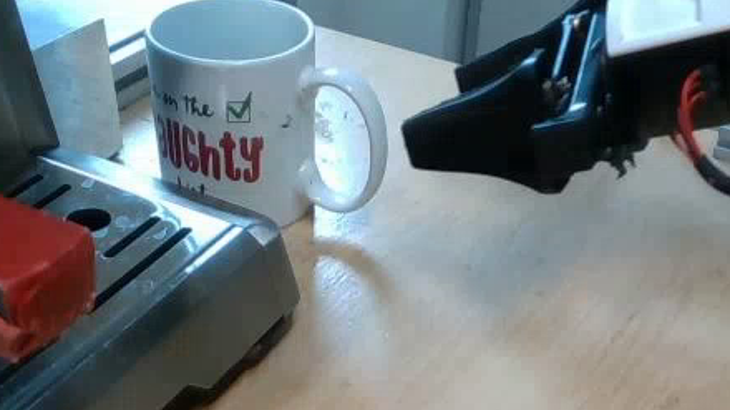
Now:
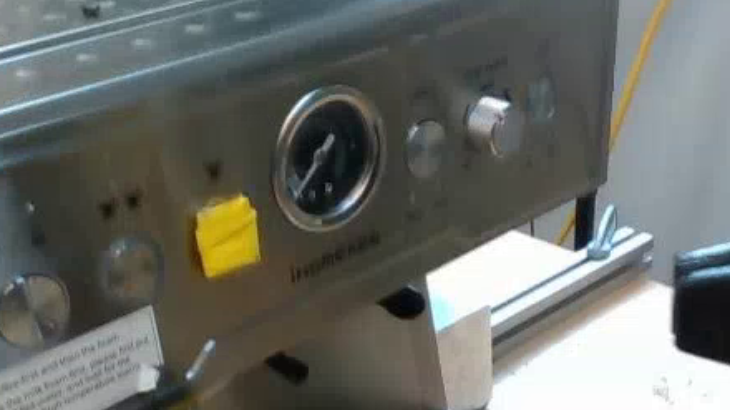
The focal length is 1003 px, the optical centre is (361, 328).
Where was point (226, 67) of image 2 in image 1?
out of view
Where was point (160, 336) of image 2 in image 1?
out of view
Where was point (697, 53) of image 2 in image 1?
out of view
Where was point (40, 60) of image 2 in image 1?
out of view
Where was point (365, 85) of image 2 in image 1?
out of view
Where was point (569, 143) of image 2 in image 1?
out of view
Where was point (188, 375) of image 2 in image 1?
out of view
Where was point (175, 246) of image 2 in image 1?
out of view
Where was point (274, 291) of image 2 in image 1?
out of view
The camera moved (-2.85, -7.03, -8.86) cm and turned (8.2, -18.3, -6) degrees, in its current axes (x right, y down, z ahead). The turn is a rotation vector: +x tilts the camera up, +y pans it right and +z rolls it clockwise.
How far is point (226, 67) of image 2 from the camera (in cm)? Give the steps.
Same point in image 1: out of view, so can't triangulate
Depth: about 27.8 cm
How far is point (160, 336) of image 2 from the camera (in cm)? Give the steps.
Same point in image 1: out of view, so can't triangulate
Depth: about 29.2 cm
